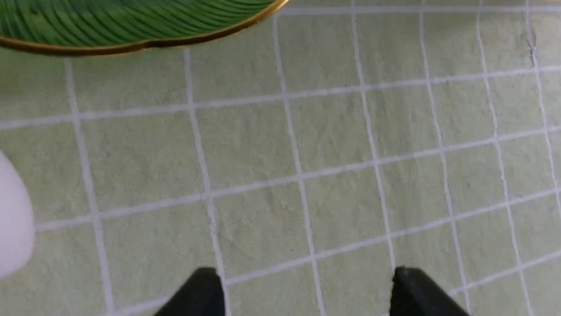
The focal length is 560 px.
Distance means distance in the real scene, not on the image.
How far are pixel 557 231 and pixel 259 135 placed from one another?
0.22 m

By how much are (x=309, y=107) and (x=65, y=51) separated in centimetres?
12.3

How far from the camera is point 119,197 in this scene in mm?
230

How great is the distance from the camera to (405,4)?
31.4cm

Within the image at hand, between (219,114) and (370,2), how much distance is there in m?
0.11

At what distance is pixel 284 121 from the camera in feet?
0.89

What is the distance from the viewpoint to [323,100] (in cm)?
28.3

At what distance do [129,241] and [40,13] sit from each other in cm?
9.3

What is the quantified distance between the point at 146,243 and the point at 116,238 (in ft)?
0.04

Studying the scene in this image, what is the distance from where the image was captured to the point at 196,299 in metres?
0.10

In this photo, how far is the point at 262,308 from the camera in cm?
25.6

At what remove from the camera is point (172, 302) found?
0.10 meters

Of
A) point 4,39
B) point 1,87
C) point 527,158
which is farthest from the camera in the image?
point 527,158

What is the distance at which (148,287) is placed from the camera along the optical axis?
23.2 centimetres

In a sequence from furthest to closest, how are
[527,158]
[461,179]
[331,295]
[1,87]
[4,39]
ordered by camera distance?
1. [527,158]
2. [461,179]
3. [331,295]
4. [1,87]
5. [4,39]

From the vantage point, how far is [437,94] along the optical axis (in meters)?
0.32

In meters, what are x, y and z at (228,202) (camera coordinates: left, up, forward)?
(0.023, -0.020, 0.253)

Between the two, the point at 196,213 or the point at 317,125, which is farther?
the point at 317,125

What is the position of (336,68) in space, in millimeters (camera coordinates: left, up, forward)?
(-29, 46, 288)

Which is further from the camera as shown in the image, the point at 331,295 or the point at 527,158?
the point at 527,158

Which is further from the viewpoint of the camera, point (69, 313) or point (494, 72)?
point (494, 72)

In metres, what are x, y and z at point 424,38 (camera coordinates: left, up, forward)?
(-0.083, 0.069, 0.320)

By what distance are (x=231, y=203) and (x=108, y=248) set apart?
0.06 metres
